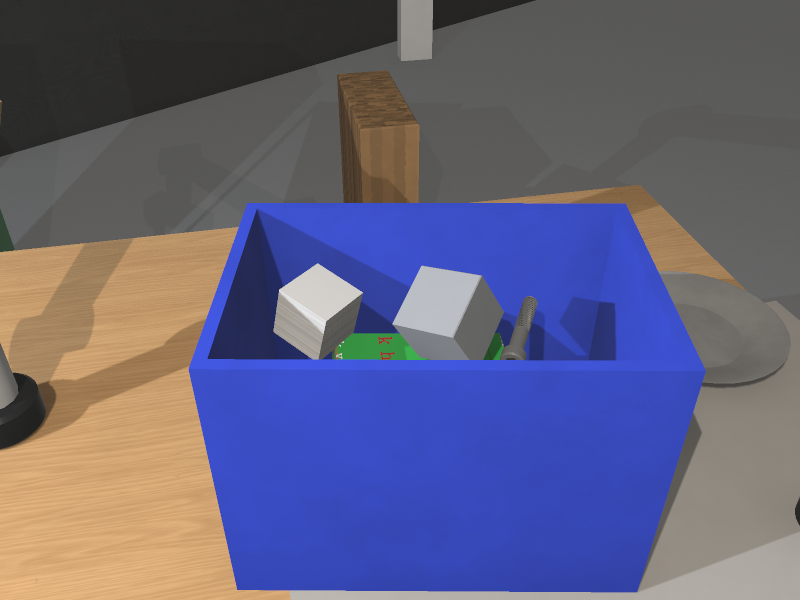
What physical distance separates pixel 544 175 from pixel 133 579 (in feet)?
8.266

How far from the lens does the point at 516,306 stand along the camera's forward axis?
0.649 m

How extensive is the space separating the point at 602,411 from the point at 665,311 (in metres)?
0.081

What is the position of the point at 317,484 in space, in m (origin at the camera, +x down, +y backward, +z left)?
(0.122, -0.499, 0.054)

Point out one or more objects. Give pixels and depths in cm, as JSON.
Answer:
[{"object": "bolt", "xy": [520, 331], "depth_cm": 57.2}]

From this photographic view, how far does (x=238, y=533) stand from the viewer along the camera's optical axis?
20.86 inches

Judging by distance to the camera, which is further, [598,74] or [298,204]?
[598,74]

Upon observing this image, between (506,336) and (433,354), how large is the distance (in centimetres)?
14.2

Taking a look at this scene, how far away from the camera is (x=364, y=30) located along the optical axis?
4.029m

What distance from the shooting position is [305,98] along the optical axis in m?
3.526

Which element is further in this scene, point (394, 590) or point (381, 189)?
point (381, 189)

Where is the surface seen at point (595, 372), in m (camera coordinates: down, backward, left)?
(0.042, -0.439, -0.113)

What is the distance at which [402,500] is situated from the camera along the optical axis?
0.508 meters

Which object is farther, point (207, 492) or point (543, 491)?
point (207, 492)

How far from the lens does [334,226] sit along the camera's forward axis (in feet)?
1.982

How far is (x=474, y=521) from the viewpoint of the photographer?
1.706 feet

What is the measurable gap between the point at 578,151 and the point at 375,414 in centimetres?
277.6

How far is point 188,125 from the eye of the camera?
327.6 cm
